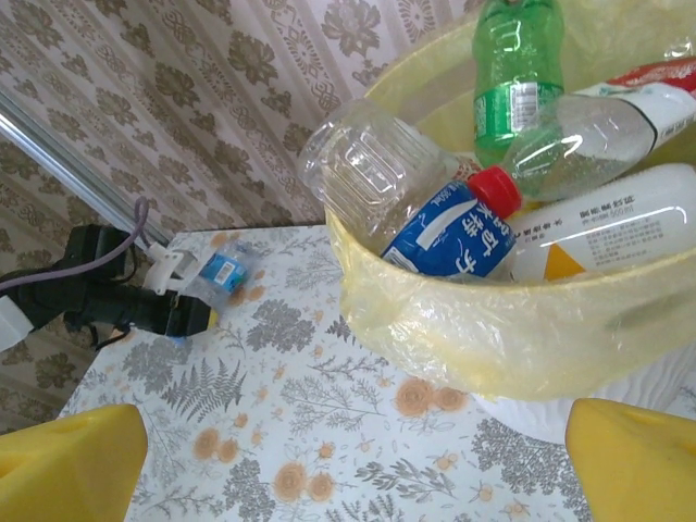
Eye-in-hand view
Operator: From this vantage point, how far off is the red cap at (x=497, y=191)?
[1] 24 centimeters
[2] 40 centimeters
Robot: 1
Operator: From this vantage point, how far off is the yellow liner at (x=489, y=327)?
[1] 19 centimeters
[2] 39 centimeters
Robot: 1
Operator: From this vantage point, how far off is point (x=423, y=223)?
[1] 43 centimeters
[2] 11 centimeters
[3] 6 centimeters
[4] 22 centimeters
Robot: 4
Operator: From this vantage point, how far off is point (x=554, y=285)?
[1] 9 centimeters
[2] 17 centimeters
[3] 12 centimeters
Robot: 2
